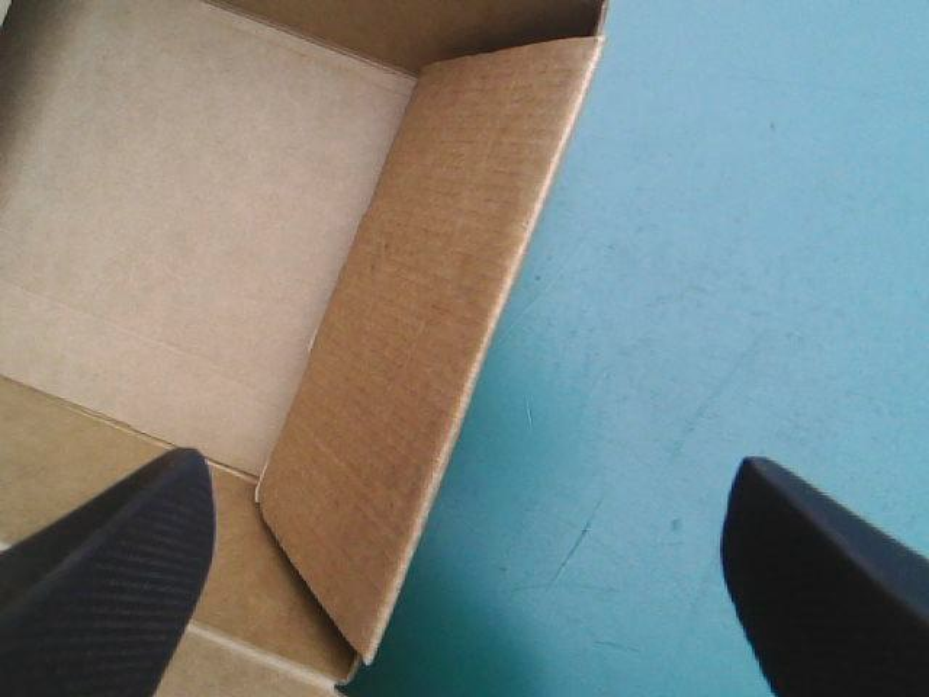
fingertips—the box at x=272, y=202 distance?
8.3 in
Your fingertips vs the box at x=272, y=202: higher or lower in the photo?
lower
